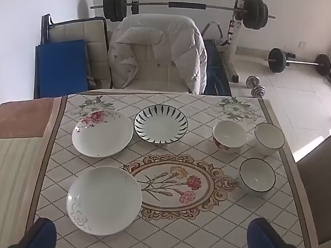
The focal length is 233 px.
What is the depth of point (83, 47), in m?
1.161
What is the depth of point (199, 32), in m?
1.105
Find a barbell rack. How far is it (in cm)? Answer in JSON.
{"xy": [183, 5], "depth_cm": 164.4}
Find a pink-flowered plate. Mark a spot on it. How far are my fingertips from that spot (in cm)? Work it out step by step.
Where the fingertips would meet: at (149, 213), depth ~ 13.1 cm
Pink-flowered plate: at (102, 133), depth ~ 73.0 cm
Ahead = object depth - fingertip depth = 73.0 - 13.1 = 59.9 cm
Right of the fingertips ~ -15.0 cm
Down from the fingertips ~ -9.6 cm
Distance = sqrt(ahead**2 + right**2 + down**2) = sqrt(59.9**2 + (-15.0)**2 + (-9.6)**2) = 62.5 cm
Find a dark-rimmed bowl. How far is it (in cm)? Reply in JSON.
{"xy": [257, 175], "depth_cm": 62.3}
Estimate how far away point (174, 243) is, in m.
0.523
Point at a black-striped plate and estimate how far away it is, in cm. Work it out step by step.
Pixel: (161, 124)
Edge pixels: (133, 124), (188, 124)
Size in pixels = 188 - 133 = 55 px
Physical size ~ 17.5 cm
Depth = focal length * physical size / size in pixels = 233 * 17.5 / 55 = 74.1 cm
